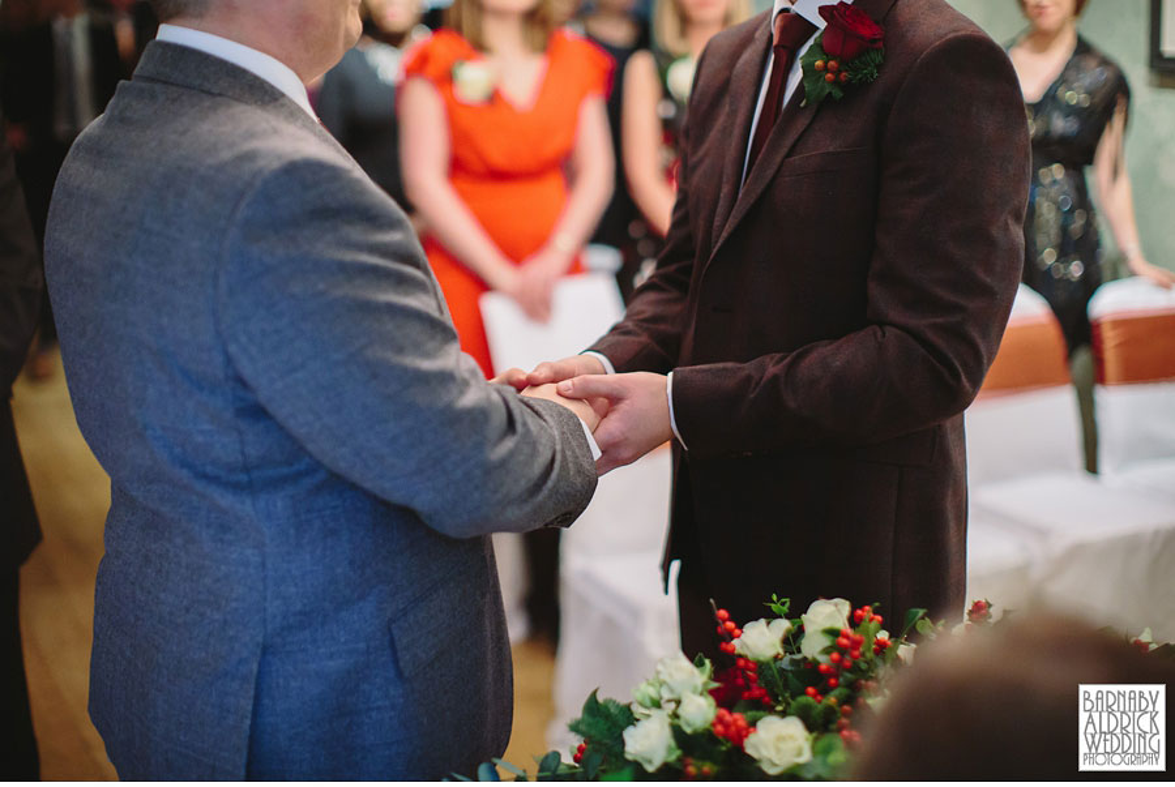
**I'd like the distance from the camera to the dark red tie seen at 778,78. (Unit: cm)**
About 191.8 cm.

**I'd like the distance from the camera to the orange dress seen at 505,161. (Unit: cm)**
About 328.3 cm.

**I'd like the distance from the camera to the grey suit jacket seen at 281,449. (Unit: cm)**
About 155.4 cm.

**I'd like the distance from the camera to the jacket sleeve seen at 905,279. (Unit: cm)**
About 179.0 cm.

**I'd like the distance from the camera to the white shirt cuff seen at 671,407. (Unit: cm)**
About 189.0 cm.

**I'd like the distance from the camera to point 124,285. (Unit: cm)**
About 152.6 cm.

